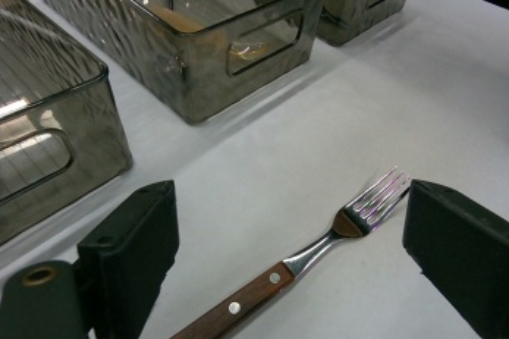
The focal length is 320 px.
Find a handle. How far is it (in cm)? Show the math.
Position in the image: (198, 329)
Edge pixels: (218, 306), (232, 326)
Apparent size = sqrt((232 - 218)**2 + (326 - 306)**2) = 24 px
Real size ~ 1.2 cm
Distance from the camera = focal length * real size / apparent size = 320 * 1.2 / 24 = 16.0 cm
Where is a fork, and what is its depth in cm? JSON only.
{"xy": [363, 214], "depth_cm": 21.5}
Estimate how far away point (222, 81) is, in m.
0.236
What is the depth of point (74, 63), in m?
0.192
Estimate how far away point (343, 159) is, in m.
0.245
